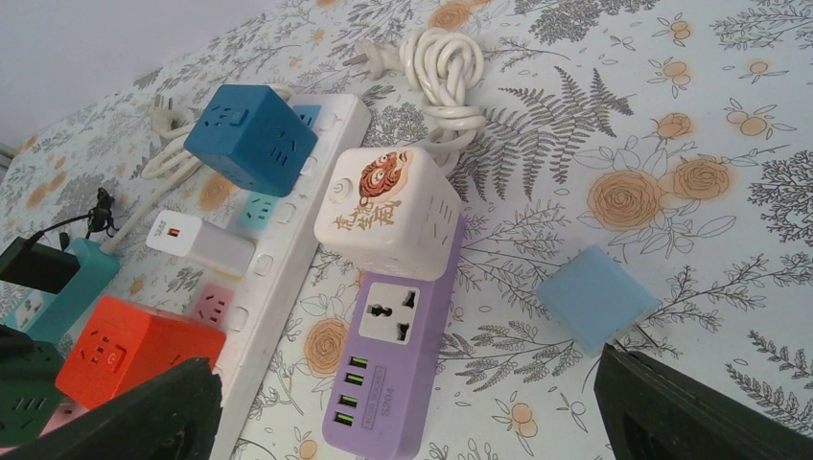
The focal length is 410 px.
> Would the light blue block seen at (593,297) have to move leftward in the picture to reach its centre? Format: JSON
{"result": "yes"}
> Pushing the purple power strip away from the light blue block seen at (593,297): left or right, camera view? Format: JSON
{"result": "left"}
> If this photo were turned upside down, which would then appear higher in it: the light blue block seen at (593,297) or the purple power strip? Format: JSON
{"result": "the purple power strip"}
